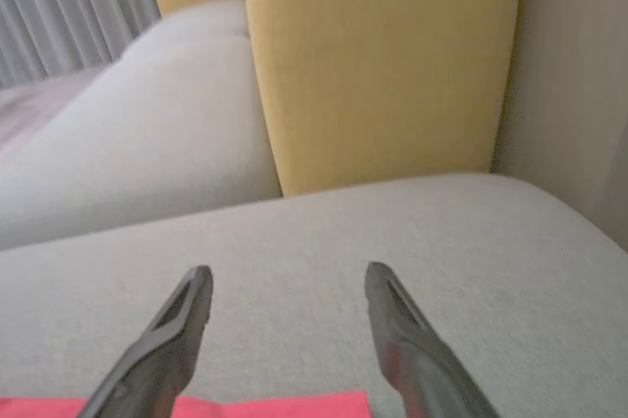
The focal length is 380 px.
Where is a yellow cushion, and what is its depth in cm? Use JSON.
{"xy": [384, 12], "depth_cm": 40.5}
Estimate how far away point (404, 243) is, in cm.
33.6
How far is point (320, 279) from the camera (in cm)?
31.3
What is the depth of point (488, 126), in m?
0.502
